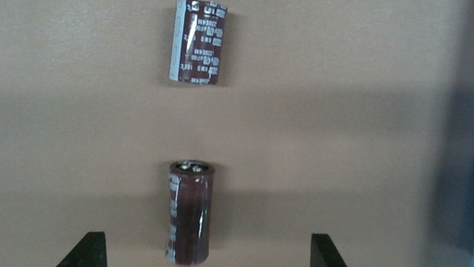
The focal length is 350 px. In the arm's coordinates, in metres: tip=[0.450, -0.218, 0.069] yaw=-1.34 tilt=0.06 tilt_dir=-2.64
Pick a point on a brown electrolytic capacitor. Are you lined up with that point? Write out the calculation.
Brown electrolytic capacitor: at (190, 176)
Where the gripper would land: (212, 206)
Error right in the image ≈ -0.013 m
Error up in the image ≈ 0.024 m
Image right, in the arm's axes = (cos(yaw), sin(yaw)) = (cos(-1.34), sin(-1.34)) = (0.229, -0.973)
Image up, in the arm's axes = (-sin(yaw), cos(yaw)) = (0.973, 0.229)
Move = error right · image right + error up · image up = -0.013 · (0.229, -0.973) + 0.024 · (0.973, 0.229) = (0.020, 0.018) m
New position = tip + move = (0.450, -0.218) + (0.020, 0.018) = (0.470, -0.200) m
Distance to move = √(0.020² + 0.018²) = 0.027 m
Lined up (within 0.02 m)? 0.027 ≥ 0.02, so no
